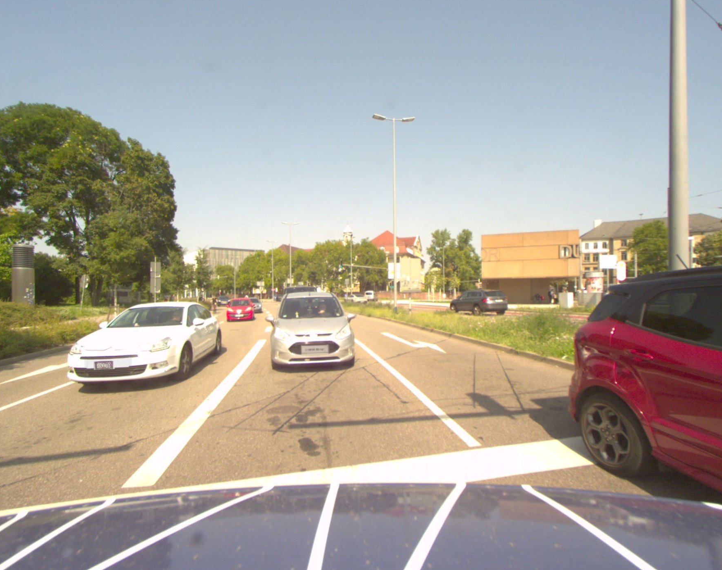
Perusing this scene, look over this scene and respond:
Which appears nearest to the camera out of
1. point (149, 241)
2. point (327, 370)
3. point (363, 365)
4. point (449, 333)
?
point (327, 370)

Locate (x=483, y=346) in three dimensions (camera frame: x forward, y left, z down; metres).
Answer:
(9.92, -3.15, 1.62)

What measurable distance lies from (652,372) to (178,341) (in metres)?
6.67

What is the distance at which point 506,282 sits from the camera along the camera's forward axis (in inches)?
1729

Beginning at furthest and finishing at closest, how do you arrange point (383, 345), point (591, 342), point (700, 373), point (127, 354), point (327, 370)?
point (383, 345) → point (327, 370) → point (127, 354) → point (591, 342) → point (700, 373)

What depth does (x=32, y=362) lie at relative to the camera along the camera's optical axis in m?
9.48

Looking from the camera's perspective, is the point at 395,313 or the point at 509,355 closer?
the point at 509,355

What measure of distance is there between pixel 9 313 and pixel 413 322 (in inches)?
751

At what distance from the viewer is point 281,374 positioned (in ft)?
24.4

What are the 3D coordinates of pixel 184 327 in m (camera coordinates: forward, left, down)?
(7.20, 3.56, 0.85)

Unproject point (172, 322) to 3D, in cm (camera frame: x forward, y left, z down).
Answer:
(911, 481, 95)

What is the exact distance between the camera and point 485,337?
10.7 metres

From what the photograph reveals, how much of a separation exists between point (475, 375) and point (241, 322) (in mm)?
18442

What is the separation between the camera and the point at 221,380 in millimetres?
7173

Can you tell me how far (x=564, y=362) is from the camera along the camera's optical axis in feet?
11.7

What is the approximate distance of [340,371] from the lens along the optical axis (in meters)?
7.83

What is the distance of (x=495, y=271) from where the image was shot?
40969 mm

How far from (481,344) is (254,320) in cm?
1718

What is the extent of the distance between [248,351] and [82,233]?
3068cm

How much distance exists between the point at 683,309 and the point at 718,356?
3.02 feet

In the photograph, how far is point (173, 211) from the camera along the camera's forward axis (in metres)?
36.6

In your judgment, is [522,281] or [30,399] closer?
[30,399]
